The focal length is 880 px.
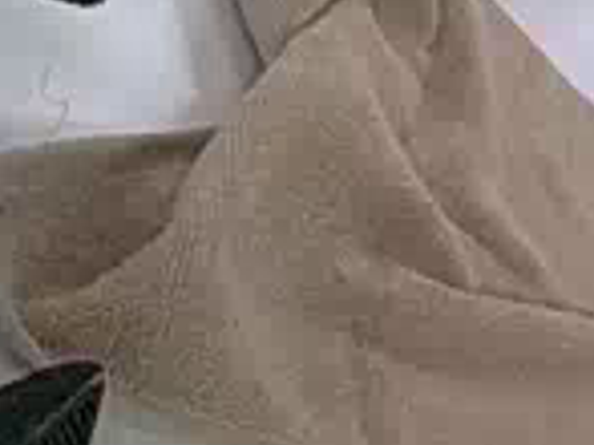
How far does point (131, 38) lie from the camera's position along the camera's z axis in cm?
31.7

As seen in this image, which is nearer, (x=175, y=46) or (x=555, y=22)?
(x=175, y=46)

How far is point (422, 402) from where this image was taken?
1.178 feet

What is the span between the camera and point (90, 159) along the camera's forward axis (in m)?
0.290

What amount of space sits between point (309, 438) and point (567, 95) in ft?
1.056

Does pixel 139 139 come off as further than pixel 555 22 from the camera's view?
No

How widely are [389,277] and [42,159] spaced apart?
0.508ft

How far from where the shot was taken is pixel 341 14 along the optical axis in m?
0.402

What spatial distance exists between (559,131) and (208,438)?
1.055 feet

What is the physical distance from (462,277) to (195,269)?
14.8cm

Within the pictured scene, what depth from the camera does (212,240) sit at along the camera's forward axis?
31.1 centimetres

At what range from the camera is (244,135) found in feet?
1.088

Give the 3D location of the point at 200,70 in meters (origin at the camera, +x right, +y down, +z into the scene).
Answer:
(-0.035, -0.057, 0.335)

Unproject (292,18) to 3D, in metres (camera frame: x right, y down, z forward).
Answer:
(-0.001, -0.088, 0.376)

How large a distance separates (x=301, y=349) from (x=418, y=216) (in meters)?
0.096

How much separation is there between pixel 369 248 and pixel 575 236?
0.592 feet

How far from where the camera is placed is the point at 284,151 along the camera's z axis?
0.346 m

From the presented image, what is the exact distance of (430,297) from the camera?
38.4cm

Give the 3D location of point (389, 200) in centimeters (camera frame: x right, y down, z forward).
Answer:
(4.2, -1.0, 38.1)

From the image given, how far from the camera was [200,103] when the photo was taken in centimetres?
33.1
